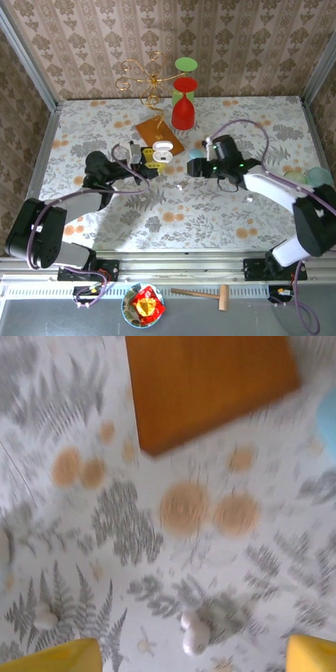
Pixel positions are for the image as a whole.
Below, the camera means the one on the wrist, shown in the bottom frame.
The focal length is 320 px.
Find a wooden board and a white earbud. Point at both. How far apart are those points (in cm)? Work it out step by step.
Wooden board: pixel (208, 381), depth ≈ 22.2 cm
White earbud: pixel (194, 634), depth ≈ 19.7 cm
Offset in the image plane ≈ 16.9 cm
Depth offset = 22.2 - 19.7 = 2.5 cm
Total distance = √(offset in the image plane² + depth offset²) = √(16.9² + 2.5²) = 17.1 cm
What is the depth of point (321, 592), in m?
0.177
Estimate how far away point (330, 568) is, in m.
0.177
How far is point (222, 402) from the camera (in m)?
0.213
